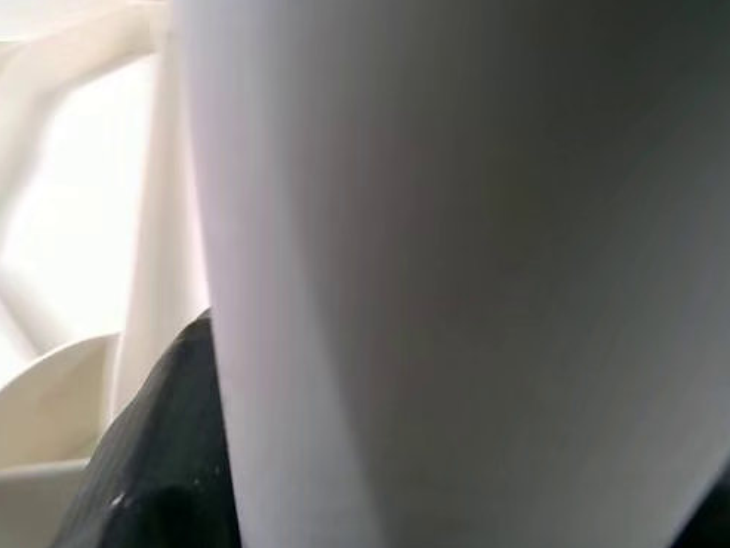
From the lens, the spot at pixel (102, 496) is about 2.3 inches away.
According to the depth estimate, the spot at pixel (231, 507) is 2.4 inches from the camera.
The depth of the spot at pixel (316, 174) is 2.0 inches.
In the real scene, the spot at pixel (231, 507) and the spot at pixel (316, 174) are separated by 1.4 inches, point to point.
